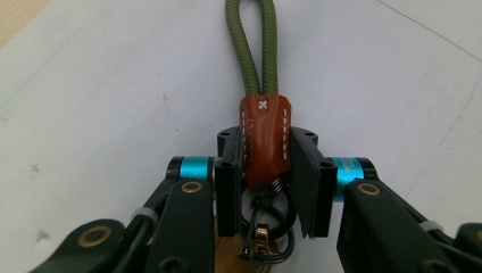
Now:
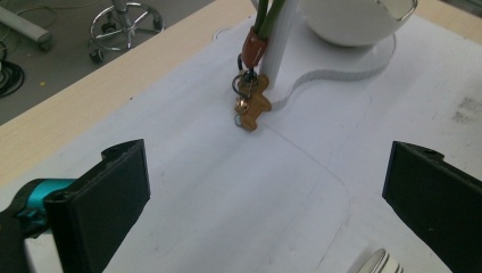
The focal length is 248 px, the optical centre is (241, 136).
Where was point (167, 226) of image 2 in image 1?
hidden
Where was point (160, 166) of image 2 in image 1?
[161, 84]
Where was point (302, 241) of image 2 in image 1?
[446, 214]
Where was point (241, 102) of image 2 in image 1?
out of view
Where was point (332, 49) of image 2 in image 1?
out of view
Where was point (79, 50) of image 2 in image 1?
out of view
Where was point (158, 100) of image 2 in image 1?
out of view
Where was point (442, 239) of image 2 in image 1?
on the gripper
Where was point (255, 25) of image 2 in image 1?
out of view
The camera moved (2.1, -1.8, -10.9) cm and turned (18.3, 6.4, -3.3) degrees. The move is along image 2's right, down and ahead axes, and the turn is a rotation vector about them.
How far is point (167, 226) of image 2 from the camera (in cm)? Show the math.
Match in image 1: hidden, so can't triangulate
Depth ≈ 20.4 cm
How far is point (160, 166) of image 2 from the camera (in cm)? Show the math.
Match in image 1: (161, 84)
Lens distortion: small
With the camera's turn undone = (161, 84) rotated by (-18.3, -6.4, 3.3) degrees = (132, 158)
Parallax in x = 132 - 160 = -28 px
Pixels from centre = 132 - 241 = -109 px
Depth = (focal length · move right - pixels from centre · move ahead) / parallax = (248 · 2.1 - (-109) · (-10.9)) / (-28) = (520.8 - 1188.1) / (-28) = -667.3 / (-28) = 23.8 cm
